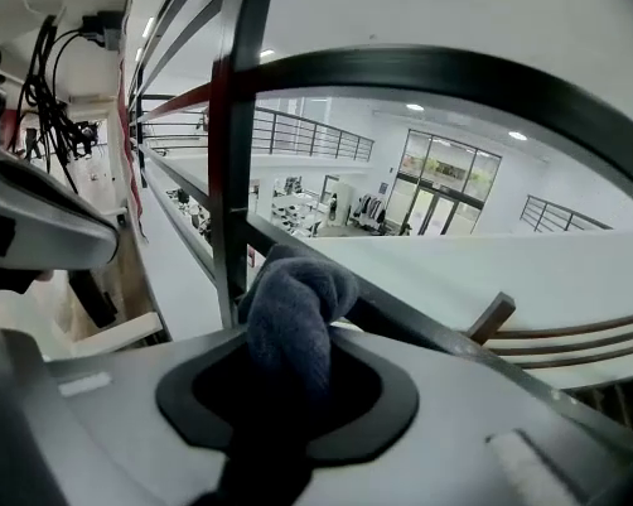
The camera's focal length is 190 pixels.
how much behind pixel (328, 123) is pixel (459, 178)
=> 1.18 m
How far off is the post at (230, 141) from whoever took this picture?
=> 0.18 m
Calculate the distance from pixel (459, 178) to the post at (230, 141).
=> 7.83 m
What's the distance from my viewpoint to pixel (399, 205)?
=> 7.16 m
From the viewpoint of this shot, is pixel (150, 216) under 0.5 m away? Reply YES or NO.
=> NO
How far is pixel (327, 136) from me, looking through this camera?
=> 4.64 m
